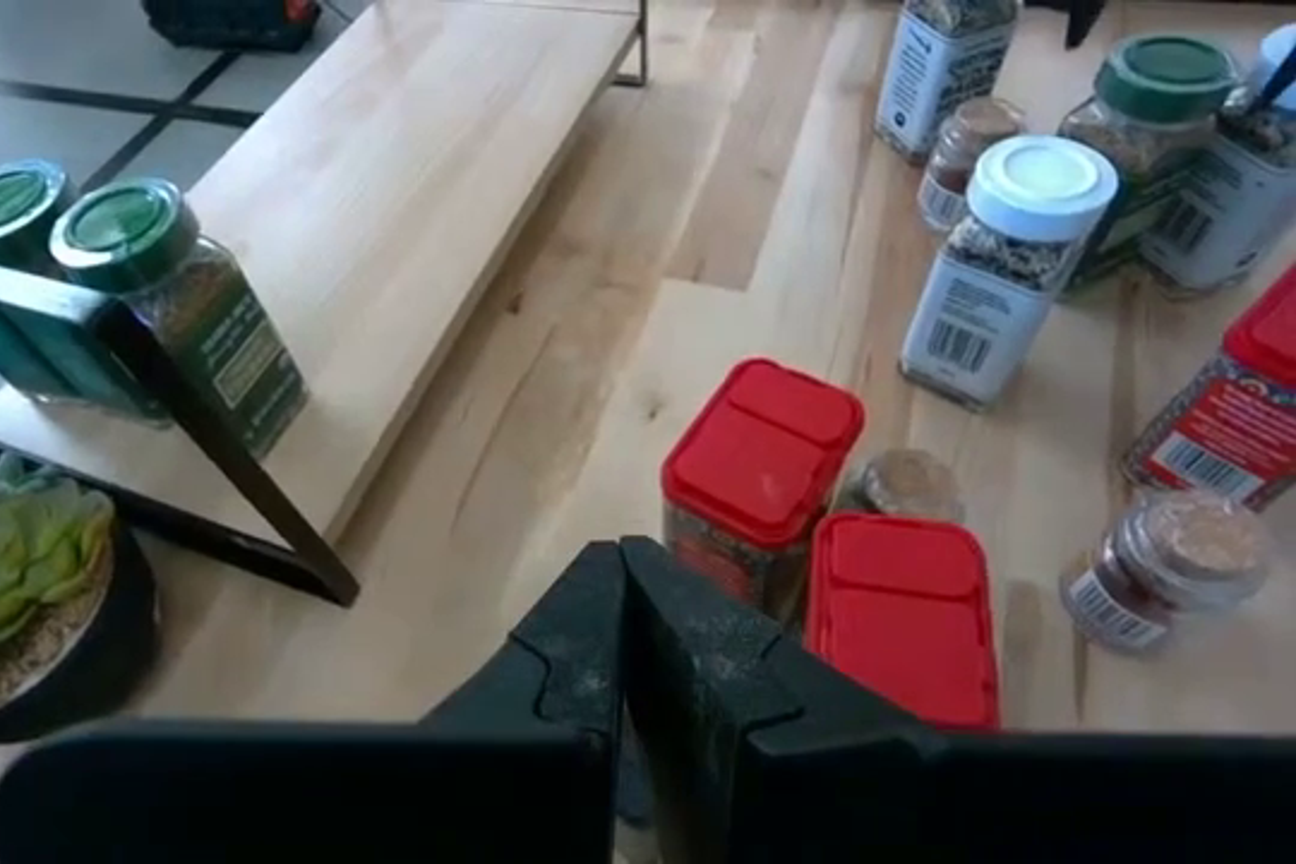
**Question:** How long is the white-lidded jar seen at (1042, 190) physically? Round it.
**Answer:** Roughly 4 inches.

**Question:** How wide do my fingers need to spread to hold the white-lidded jar seen at (1042, 190)? Round it.
**Answer:** Roughly 2 inches.

**Question:** What's the z-distance of the green-lidded spice jar seen at (135, 250) from the camera? Round it.
**Answer:** Roughly 9 inches.

**Question:** How far off is the green lid seen at (1165, 82) from whoever took this picture? Round it.
**Answer:** Roughly 12 inches.

